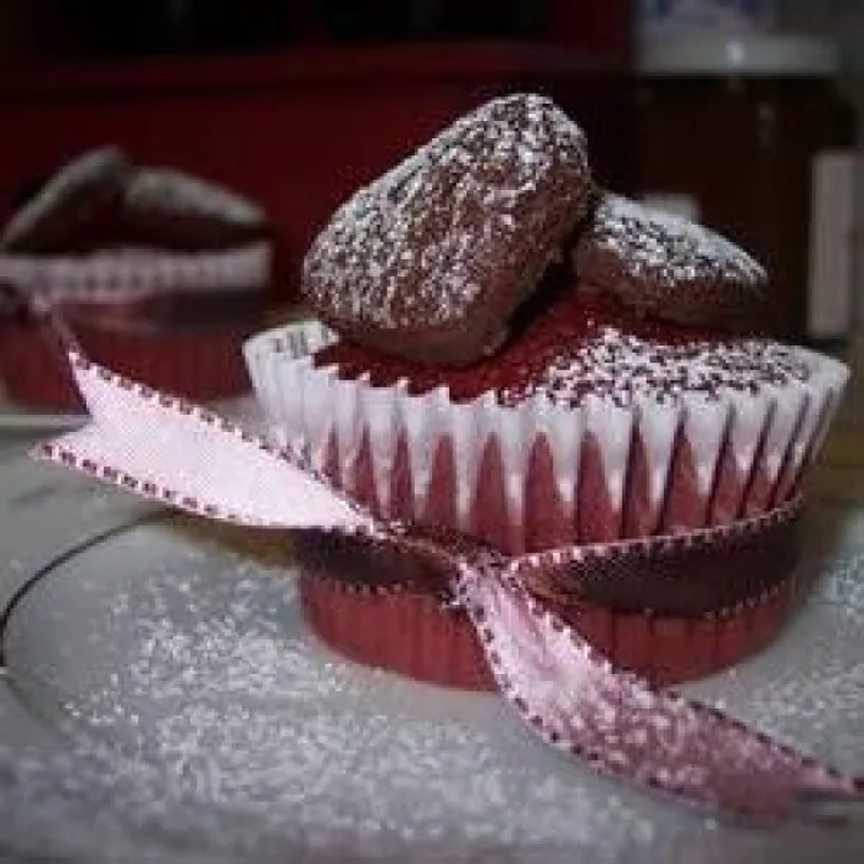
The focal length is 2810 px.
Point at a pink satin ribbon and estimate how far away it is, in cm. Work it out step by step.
Pixel: (486, 591)
Edge pixels: (77, 378), (854, 810)
Apparent size = √((854 − 77)² + (810 − 378)²) = 889 px
Physical size ≈ 10.2 cm
Distance = focal length × physical size ÷ apparent size = 2810 × 10.2 ÷ 889 = 32.2 cm
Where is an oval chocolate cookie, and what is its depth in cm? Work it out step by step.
Pixel: (454, 235)
Edge pixels: (342, 333), (575, 126)
Apparent size = √((575 − 342)² + (333 − 126)²) = 312 px
Physical size ≈ 3.7 cm
Distance = focal length × physical size ÷ apparent size = 2810 × 3.7 ÷ 312 = 33.3 cm
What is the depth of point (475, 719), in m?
0.33
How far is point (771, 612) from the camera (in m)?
0.36
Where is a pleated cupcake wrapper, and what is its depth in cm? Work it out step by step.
Pixel: (573, 444)
Edge pixels: (271, 426), (802, 465)
Apparent size = √((802 − 271)² + (465 − 426)²) = 532 px
Physical size ≈ 6.5 cm
Distance = focal length × physical size ÷ apparent size = 2810 × 6.5 ÷ 532 = 34.3 cm
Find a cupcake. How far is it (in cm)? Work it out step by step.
Pixel: (545, 405)
Edge pixels: (342, 210), (778, 625)
Apparent size = √((778 − 342)² + (625 − 210)²) = 602 px
Physical size ≈ 7.4 cm
Distance = focal length × physical size ÷ apparent size = 2810 × 7.4 ÷ 602 = 34.5 cm
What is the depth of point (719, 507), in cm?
35.0
